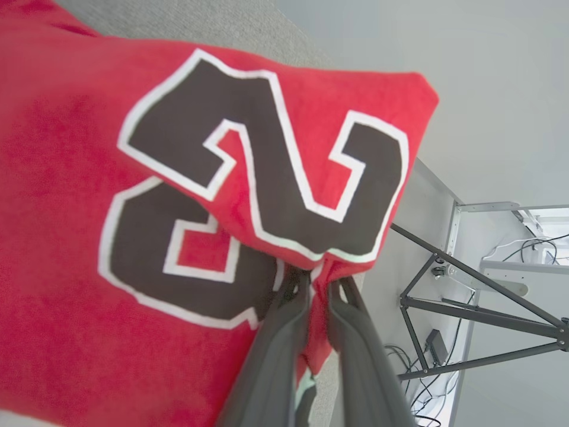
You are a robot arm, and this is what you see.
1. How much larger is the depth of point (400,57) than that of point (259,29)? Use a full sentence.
Behind point (259,29), at a greater camera distance, sits point (400,57), by 11.3 inches.
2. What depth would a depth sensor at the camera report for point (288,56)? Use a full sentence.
Along the camera's viewing axis, point (288,56) is 9.3 inches out.
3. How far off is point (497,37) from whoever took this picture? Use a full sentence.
The distance from the camera to point (497,37) is 16.1 inches.
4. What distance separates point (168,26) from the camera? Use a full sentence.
The range from the camera to point (168,26) is 7.2 inches.
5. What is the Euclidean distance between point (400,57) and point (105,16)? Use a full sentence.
The Euclidean distance from point (400,57) to point (105,16) measures 19.3 inches.
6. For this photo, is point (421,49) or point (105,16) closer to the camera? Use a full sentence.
In this photo, of point (421,49) and point (105,16), the one closer to the camera is point (105,16).
